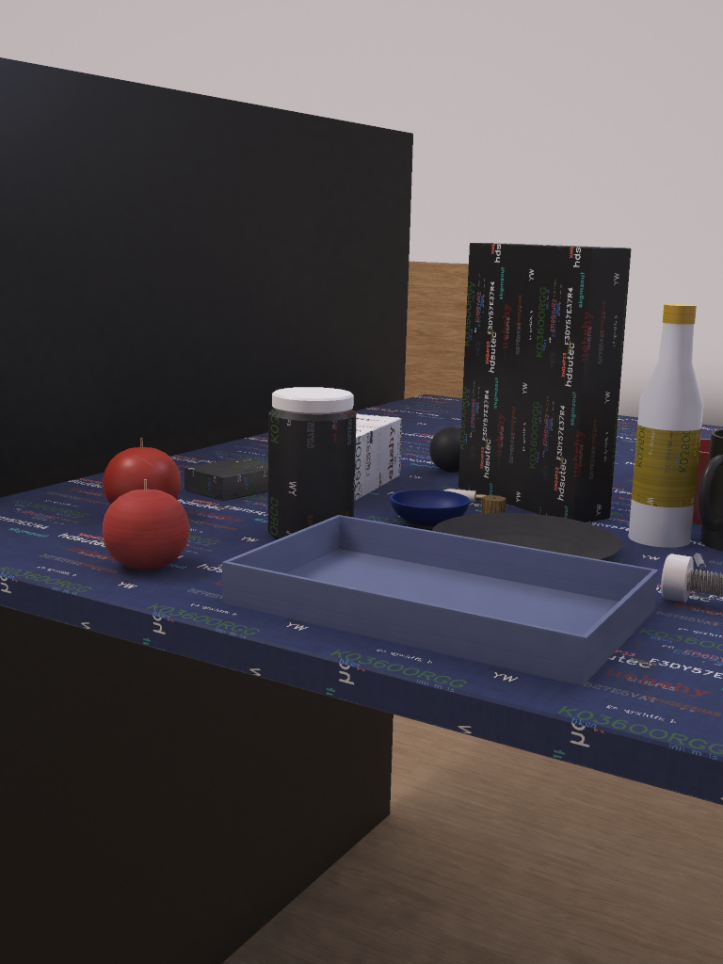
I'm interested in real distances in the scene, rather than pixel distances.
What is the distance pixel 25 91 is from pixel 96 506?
46.5 cm

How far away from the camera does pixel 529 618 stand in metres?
0.848

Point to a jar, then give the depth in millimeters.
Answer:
[310,457], 1010 millimeters

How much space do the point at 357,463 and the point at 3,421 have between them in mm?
405

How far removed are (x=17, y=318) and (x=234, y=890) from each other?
1.030 meters

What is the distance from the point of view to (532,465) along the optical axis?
1177 millimetres

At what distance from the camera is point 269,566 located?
0.921 metres

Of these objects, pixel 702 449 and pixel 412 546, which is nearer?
pixel 412 546

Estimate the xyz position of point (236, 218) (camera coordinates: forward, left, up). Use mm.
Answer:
(1554, 177, 373)

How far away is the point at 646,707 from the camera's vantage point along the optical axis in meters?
0.701

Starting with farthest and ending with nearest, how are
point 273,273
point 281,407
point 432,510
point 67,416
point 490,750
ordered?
point 490,750 → point 273,273 → point 67,416 → point 432,510 → point 281,407

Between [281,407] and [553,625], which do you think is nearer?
[553,625]

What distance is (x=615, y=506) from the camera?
3.994ft

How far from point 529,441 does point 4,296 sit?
1.974ft

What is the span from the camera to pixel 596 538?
1.040 m

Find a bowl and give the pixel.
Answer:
(428,500)

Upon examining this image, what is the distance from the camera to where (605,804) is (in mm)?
2316

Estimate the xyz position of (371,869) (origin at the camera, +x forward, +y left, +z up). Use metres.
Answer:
(2.059, -0.019, -0.728)

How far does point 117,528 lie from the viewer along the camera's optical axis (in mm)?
921
